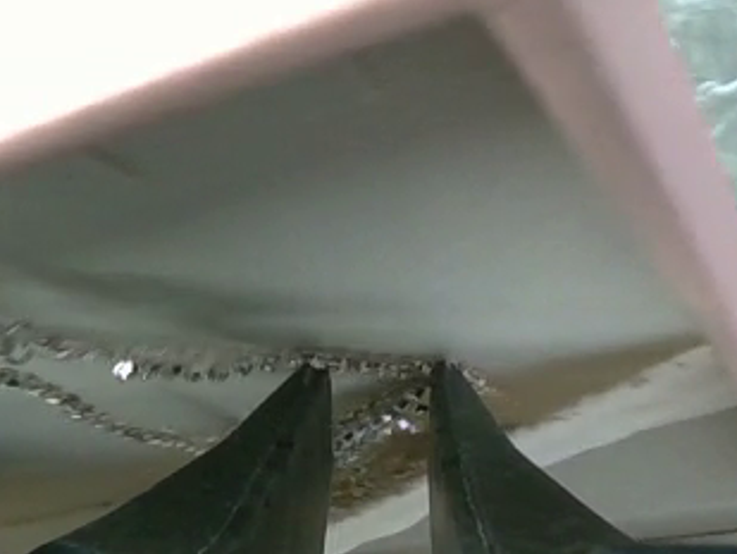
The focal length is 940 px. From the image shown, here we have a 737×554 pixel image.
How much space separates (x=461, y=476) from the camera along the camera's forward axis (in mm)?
96

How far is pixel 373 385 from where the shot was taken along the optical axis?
161 mm

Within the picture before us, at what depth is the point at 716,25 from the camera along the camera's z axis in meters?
0.268

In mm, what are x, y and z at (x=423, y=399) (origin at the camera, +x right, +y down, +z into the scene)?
(9, 21, 157)

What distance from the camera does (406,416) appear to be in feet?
0.543

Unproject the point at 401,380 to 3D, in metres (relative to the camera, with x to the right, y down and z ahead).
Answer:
(0.006, 0.017, 0.158)

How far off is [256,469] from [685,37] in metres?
0.222

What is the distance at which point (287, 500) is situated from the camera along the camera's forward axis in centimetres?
9.5

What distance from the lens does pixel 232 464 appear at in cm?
10.0

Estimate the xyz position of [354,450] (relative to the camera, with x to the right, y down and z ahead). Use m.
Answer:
(-0.003, 0.032, 0.177)

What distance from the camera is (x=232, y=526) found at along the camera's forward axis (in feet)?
0.274

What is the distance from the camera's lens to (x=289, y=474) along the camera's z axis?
3.92 inches

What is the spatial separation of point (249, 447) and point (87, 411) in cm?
7.3

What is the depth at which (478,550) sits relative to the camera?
0.252ft
